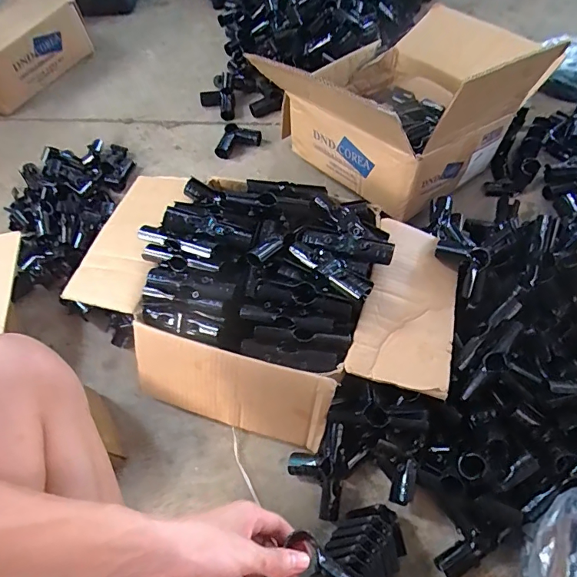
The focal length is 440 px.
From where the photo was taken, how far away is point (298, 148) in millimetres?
930

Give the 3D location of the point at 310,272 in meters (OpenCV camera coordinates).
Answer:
(0.030, -0.022, 0.604)

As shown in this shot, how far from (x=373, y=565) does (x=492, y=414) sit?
245mm

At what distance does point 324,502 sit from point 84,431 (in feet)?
1.08

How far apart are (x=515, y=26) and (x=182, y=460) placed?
1.37 metres

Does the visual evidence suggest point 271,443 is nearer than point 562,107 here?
Yes

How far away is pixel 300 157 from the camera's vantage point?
0.93 metres

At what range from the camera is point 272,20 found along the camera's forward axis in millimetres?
1058

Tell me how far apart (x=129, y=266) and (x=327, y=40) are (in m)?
0.68

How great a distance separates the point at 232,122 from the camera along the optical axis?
1.01 meters

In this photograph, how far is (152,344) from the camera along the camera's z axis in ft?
2.07

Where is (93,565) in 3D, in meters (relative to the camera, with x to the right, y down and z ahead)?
(-0.145, 0.206, 0.324)

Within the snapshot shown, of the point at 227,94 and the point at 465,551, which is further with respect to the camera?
the point at 227,94

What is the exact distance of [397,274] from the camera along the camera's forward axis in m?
0.64

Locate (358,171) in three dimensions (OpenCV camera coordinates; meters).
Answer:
(0.128, -0.214, 0.806)

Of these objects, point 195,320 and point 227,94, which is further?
point 227,94

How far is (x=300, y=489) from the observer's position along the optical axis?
63.5 centimetres

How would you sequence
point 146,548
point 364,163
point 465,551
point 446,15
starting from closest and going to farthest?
1. point 146,548
2. point 465,551
3. point 364,163
4. point 446,15

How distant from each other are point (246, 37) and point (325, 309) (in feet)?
2.81

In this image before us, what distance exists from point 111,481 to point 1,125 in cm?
98.3

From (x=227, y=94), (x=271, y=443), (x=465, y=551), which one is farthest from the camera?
(x=227, y=94)

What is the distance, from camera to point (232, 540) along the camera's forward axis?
35.6 cm

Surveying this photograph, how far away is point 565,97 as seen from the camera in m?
0.97
